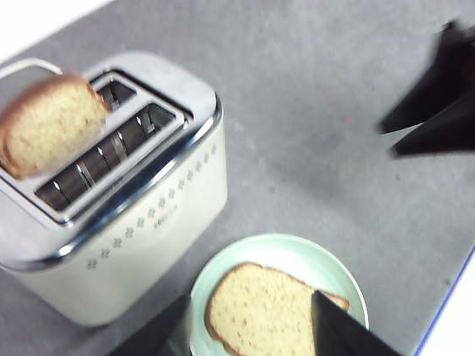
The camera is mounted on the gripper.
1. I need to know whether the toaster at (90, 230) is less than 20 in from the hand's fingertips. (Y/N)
Y
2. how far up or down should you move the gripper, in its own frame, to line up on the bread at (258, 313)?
19.0 cm down
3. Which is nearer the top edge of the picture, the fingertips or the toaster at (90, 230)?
the toaster at (90, 230)
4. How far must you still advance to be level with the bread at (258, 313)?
26.4 cm
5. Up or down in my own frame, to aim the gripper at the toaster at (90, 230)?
down
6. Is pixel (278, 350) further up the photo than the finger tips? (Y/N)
N
